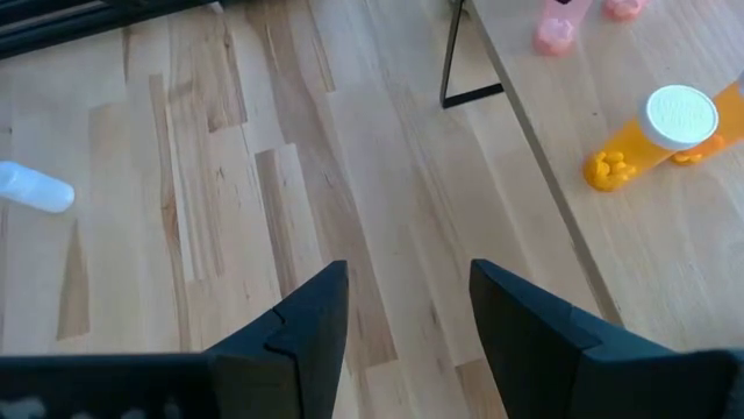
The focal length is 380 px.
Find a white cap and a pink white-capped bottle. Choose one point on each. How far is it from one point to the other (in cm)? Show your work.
White cap: pixel (678, 111), depth ≈ 14.8 cm
Pink white-capped bottle: pixel (556, 33), depth ≈ 23.3 cm
Gap in the image plane ≈ 7.1 cm
Depth gap = 23.3 - 14.8 = 8.5 cm
Straight-line distance = √(gap in the image plane² + depth gap²) = √(7.1² + 8.5²) = 11.1 cm
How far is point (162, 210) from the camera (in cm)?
37.7
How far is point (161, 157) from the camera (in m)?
0.395
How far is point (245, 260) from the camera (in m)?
0.356
